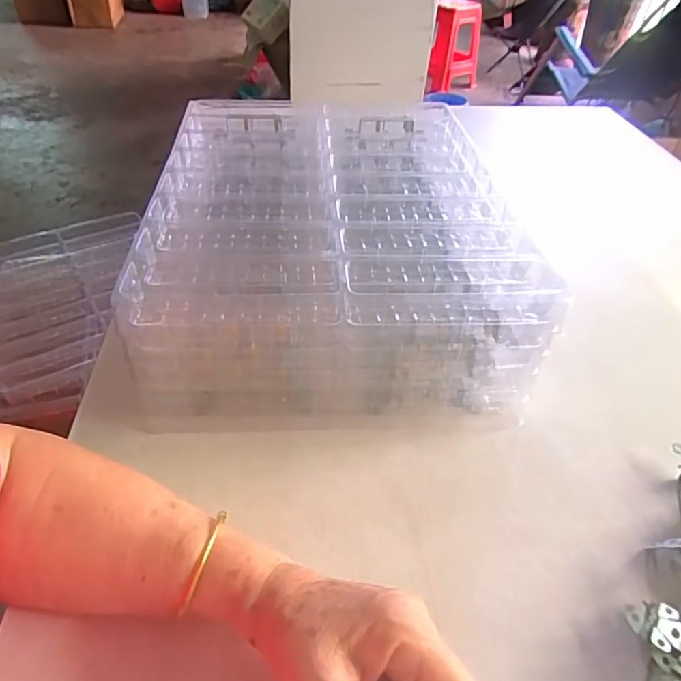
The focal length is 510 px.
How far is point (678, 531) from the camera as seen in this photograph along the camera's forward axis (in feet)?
1.316

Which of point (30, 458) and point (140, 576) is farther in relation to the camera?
point (30, 458)

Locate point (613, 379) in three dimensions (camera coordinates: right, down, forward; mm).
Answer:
(276, 39, 529)

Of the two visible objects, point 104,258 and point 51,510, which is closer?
point 51,510

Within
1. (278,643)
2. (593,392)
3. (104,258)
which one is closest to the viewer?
(278,643)

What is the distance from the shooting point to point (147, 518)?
1.036 ft

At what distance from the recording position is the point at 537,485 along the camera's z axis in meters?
0.432

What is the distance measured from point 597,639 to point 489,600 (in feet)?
0.226

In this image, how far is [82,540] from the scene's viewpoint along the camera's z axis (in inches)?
12.16

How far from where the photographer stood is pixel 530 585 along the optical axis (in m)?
0.370

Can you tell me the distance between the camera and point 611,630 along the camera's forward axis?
34.9cm

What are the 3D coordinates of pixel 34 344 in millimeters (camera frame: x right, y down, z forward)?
(-508, 6, 830)

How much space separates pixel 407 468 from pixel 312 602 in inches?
7.12

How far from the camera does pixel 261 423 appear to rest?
458mm

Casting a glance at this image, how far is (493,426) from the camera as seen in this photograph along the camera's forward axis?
472 millimetres

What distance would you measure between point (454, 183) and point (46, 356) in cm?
67.8

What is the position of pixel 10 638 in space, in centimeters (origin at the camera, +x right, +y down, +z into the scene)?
(-20.9, 18.8, 31.9)

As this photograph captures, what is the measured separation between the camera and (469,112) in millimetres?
1163

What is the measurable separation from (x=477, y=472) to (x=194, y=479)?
0.775 ft

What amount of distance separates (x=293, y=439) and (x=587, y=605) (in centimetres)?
24.8

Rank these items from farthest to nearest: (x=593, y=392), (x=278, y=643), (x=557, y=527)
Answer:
(x=593, y=392) → (x=557, y=527) → (x=278, y=643)

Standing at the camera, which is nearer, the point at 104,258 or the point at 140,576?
the point at 140,576

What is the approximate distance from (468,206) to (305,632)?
44.1 centimetres
